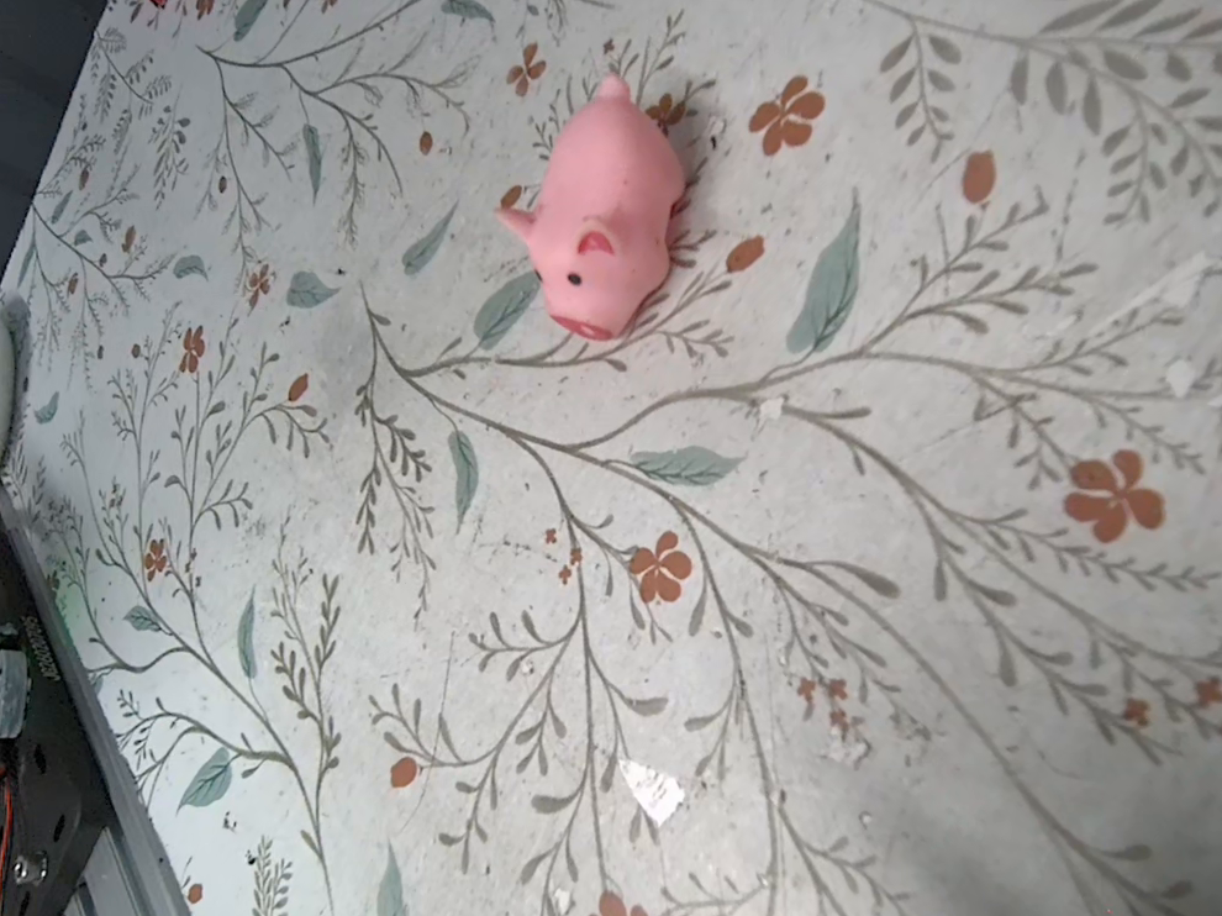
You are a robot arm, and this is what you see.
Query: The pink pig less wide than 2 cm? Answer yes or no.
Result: no
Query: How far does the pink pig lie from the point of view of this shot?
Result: It's 17.6 cm away.
